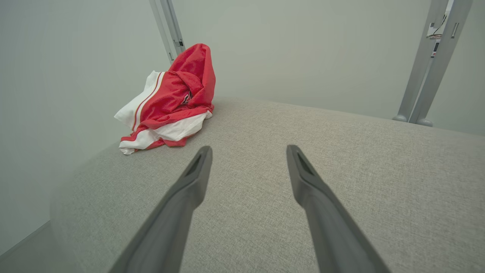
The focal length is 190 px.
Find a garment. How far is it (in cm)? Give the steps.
Location: (171, 100)
Opposite edges: (123, 153), (212, 65)
Apparent size = sqrt((212 - 123)**2 + (153 - 65)**2) = 125 px
True size ~ 26.8 cm
Distance = focal length * true size / apparent size = 190 * 26.8 / 125 = 40.7 cm
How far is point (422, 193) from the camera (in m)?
0.208
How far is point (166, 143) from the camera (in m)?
0.374
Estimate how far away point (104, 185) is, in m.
0.328
